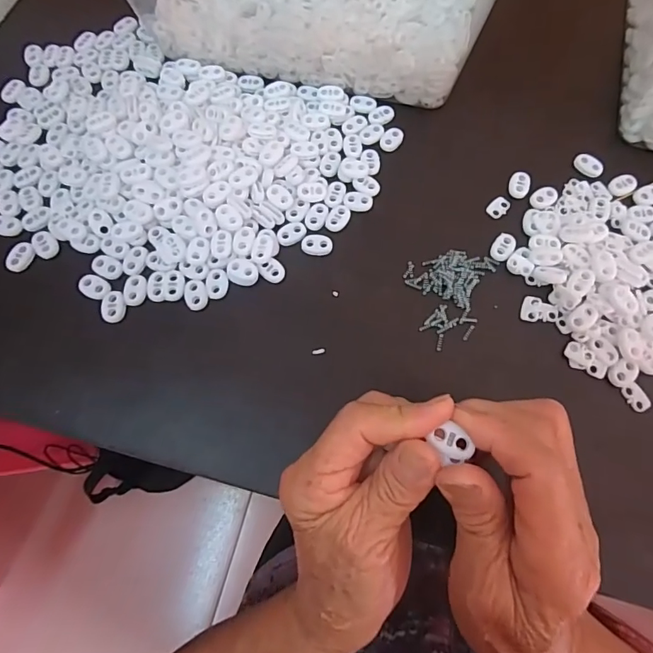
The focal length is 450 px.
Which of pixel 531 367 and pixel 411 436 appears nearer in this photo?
pixel 411 436

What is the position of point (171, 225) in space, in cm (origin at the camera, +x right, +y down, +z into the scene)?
(-11.2, -7.7, 33.4)

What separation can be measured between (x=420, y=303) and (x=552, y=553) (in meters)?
0.177

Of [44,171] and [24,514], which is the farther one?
[24,514]

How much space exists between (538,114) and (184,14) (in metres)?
0.314

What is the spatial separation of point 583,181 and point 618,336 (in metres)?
0.127

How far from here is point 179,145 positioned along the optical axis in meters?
0.339

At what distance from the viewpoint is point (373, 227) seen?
33.8cm

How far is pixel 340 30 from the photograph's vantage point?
331mm

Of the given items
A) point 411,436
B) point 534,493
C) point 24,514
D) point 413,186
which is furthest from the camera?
point 24,514

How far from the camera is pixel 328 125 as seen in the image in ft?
1.169

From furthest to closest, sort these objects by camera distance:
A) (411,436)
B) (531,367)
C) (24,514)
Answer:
(24,514) → (531,367) → (411,436)

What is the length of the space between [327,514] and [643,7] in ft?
1.662

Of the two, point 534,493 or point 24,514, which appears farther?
point 24,514

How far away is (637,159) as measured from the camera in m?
0.340

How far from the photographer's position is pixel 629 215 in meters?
0.325

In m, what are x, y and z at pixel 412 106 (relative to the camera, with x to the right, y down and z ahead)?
(0.074, -0.190, 0.364)

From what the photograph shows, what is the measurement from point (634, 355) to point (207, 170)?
0.325m

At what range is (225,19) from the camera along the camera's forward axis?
14.19 inches

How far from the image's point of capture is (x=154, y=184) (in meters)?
0.336

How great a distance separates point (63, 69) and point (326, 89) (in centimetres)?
23.0

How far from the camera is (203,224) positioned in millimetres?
328

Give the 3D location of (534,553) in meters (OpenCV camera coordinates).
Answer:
(0.082, 0.087, 0.184)
